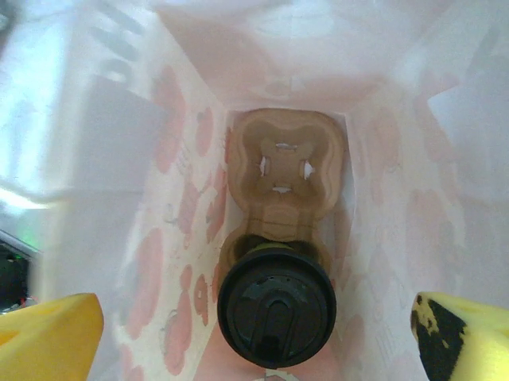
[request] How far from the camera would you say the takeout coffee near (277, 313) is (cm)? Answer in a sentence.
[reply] I'd say 21.7 cm.
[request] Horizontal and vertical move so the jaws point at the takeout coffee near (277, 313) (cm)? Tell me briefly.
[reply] Approximately 1.7 cm to the right and 10.0 cm down.
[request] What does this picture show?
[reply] A view down into a pale bag with pinkish-red markings, holding a lidded cup in a molded drink carrier, with yellow gripper tips at the edges.
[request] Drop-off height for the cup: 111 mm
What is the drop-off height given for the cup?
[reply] The drop-off height for the cup is 111 mm.
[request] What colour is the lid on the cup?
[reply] Black
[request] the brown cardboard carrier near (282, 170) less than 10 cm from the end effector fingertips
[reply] no
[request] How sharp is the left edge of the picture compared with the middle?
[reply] The left edge is noticeably blurrier than the middle.
